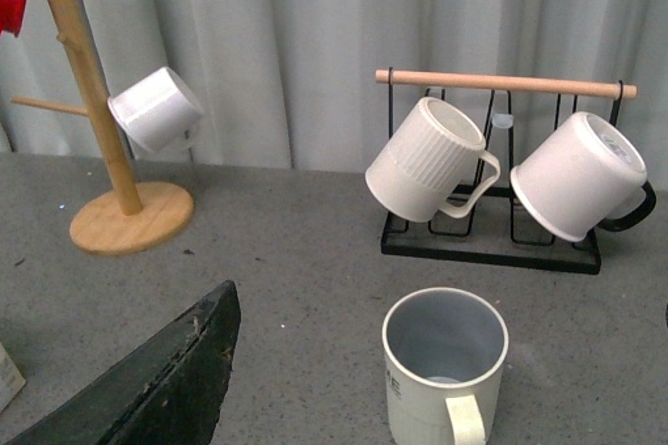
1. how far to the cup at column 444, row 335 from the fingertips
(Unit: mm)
About 307 mm from the cup at column 444, row 335.
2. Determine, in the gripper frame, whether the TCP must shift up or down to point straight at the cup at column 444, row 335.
Go down.
